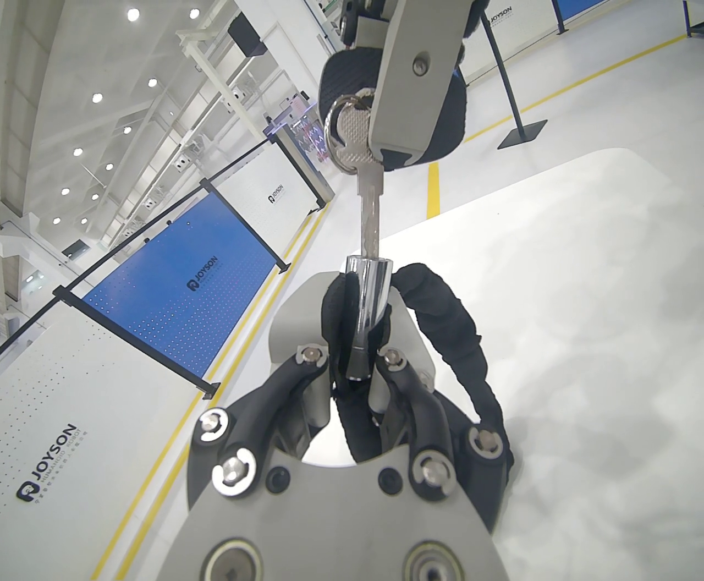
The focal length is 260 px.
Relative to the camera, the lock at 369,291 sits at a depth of 10 centimetres.
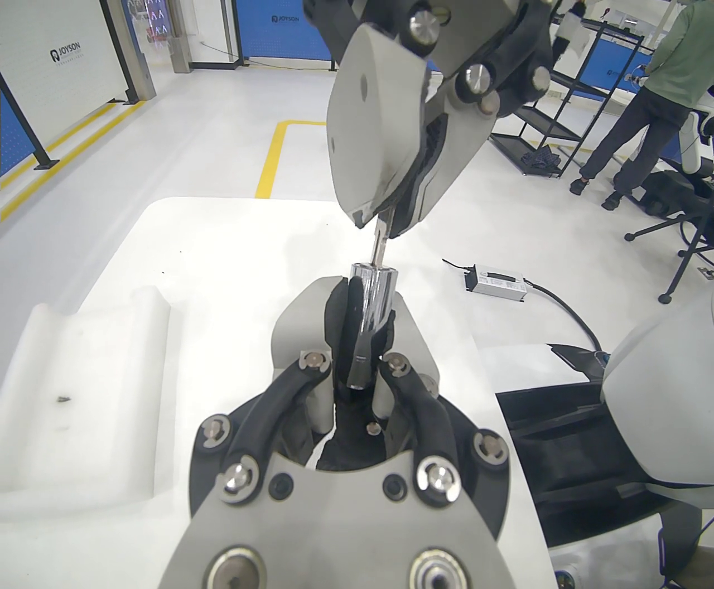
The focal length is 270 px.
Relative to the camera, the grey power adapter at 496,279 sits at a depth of 129 centimetres.
